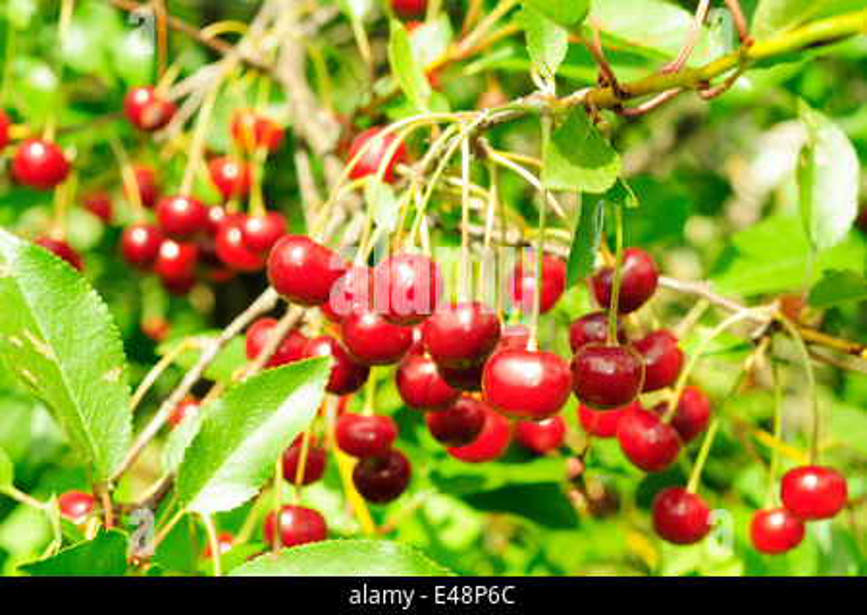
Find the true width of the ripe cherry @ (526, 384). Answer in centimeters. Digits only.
2.0
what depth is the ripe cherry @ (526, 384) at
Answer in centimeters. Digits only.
29.8
